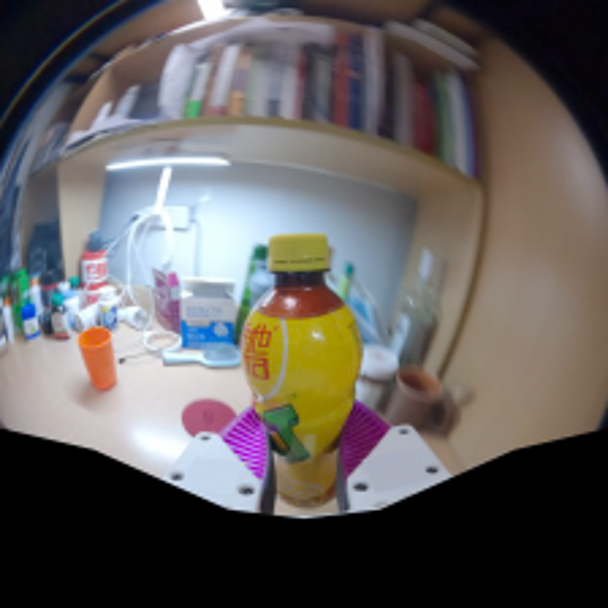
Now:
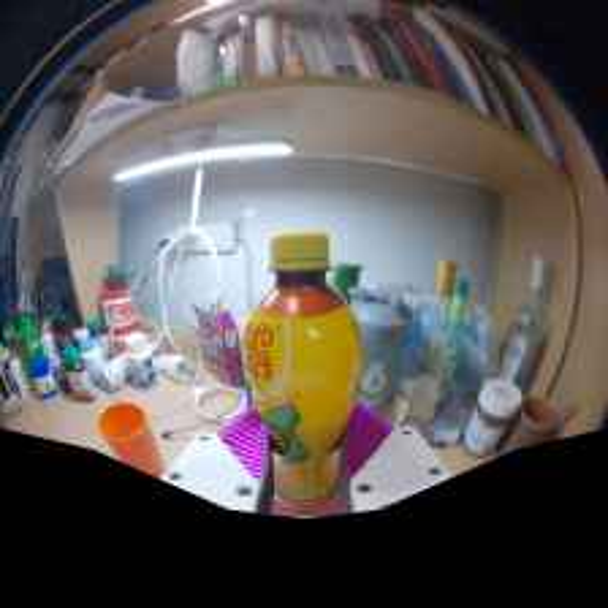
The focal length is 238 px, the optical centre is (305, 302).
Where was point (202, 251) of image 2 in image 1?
[163, 227]
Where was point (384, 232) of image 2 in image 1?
[307, 223]
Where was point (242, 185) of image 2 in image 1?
[201, 176]
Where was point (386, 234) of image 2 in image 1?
[309, 225]
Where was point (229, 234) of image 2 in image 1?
[185, 215]
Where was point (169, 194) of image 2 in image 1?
[144, 177]
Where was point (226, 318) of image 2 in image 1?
[173, 278]
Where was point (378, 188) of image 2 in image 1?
[308, 187]
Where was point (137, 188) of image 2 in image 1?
[119, 169]
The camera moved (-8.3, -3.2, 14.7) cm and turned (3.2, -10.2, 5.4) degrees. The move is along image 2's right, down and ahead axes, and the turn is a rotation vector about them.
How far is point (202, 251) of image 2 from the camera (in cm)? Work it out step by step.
In image 1: (163, 227)
Lens distortion: too large to triangulate
Estimated depth ≈ 59.2 cm
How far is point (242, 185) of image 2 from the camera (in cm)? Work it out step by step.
In image 1: (201, 176)
Lens distortion: too large to triangulate
Estimated depth ≈ 54.4 cm
